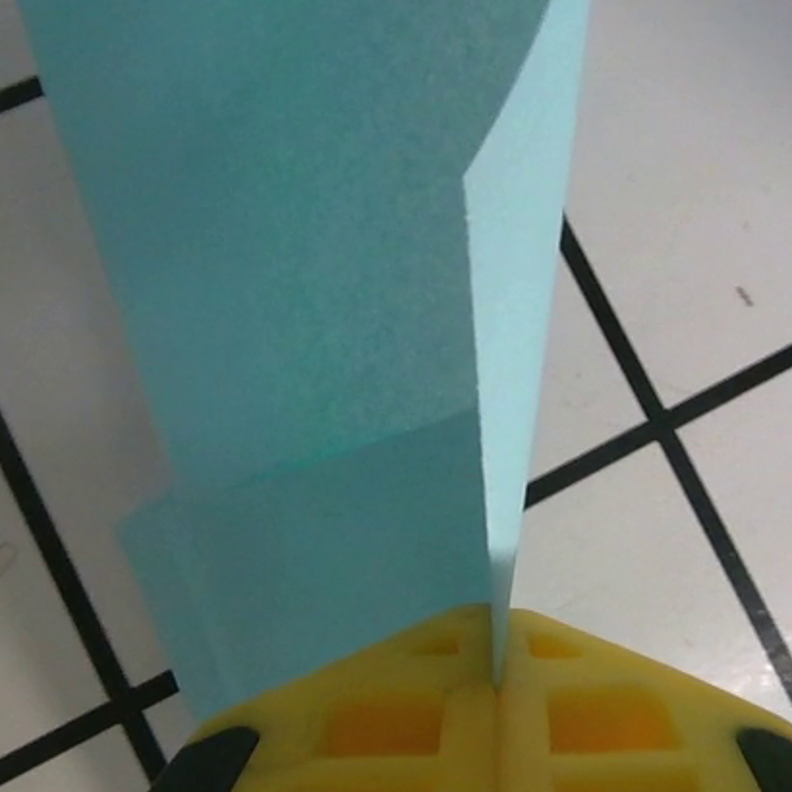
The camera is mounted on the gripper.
| fingertip-to-paper located at (313,128) lateral offset | 2.9cm to the left |
| remaining TCP advance to the paper located at (313,128) | 6.4cm |
| gripper line to the paper located at (313,128), vertical (wrist cam) | 5.2cm up |
